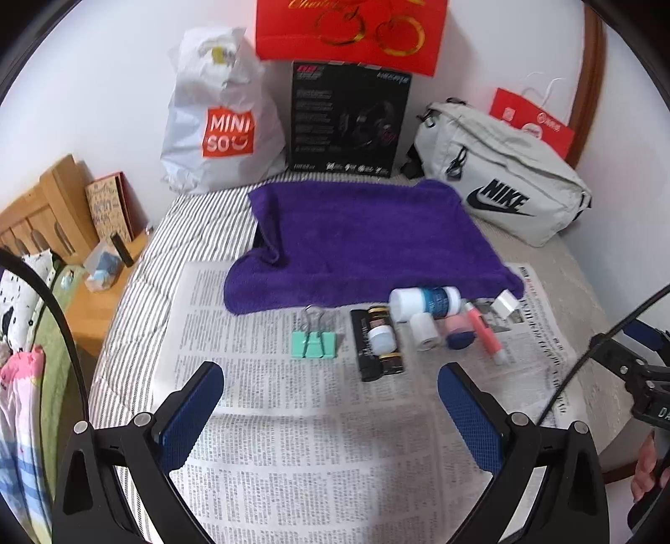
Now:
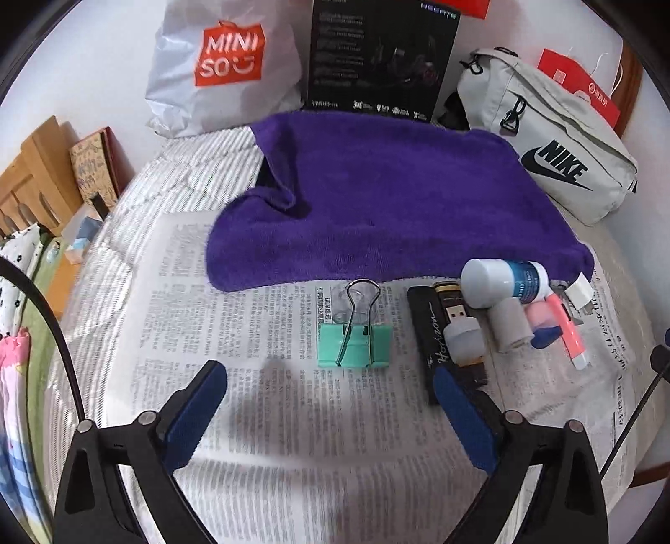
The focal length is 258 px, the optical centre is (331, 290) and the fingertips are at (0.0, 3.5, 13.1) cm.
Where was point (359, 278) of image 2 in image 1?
[319, 305]
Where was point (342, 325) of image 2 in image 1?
[304, 332]
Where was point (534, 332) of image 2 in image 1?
[444, 336]
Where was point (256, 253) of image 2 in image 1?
[255, 292]
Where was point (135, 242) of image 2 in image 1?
[168, 280]
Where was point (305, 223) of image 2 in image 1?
[285, 272]
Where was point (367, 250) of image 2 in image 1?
[325, 288]
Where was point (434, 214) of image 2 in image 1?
[383, 256]
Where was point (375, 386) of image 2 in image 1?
[326, 369]
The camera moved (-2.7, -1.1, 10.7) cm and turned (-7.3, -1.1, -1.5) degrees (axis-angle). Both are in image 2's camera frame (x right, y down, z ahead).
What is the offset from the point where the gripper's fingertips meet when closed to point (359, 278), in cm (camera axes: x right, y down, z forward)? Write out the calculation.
Same point in image 1: (319, 305)
Lens distortion: small
Corrected for the turn = (319, 305) rotated by (7.3, 1.1, 1.5) degrees = (324, 272)
Shift in x = 324 - 359 = -35 px
Pixels from centre = 324 - 331 = -7 px
Depth = (focal length · move right - pixels from centre · move ahead) / shift = (258 · (-2.7) - (-7) · 10.7) / (-35) = (-696.6 - (-74.9)) / (-35) = -621.7 / (-35) = 17.8 cm
Right of the camera = (x - centre x) · depth / focal length = (359 - 331) · 17.8 / 258 = 1.9 cm
Down from the camera = (y - centre y) · depth / focal length = (278 - 290) · 17.8 / 258 = -0.8 cm
Offset = (right, down, depth) - fingertips = (1.9, -0.8, 17.8) - (0.0, 3.5, 13.1) = (1.9, -4.3, 4.7) cm
Would the fingertips close on that exact spot? no
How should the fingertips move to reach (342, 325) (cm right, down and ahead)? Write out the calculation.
Same point in image 1: (304, 332)
Lens distortion: small
Corrected for the turn = (304, 332) rotated by (7.3, 1.1, 1.5) degrees = (309, 298)
Shift in x = 309 - 342 = -33 px
Pixels from centre = 309 - 331 = -22 px
Depth = (focal length · move right - pixels from centre · move ahead) / shift = (258 · (-2.7) - (-22) · 10.7) / (-33) = (-696.6 - (-235.4)) / (-33) = -461.2 / (-33) = 14.0 cm
Right of the camera = (x - centre x) · depth / focal length = (342 - 331) · 14.0 / 258 = 0.6 cm
Down from the camera = (y - centre y) · depth / focal length = (325 - 290) · 14.0 / 258 = 1.9 cm
Offset = (right, down, depth) - fingertips = (0.6, 1.9, 14.0) - (0.0, 3.5, 13.1) = (0.6, -1.6, 0.9) cm
Would the fingertips close on that exact spot? maybe
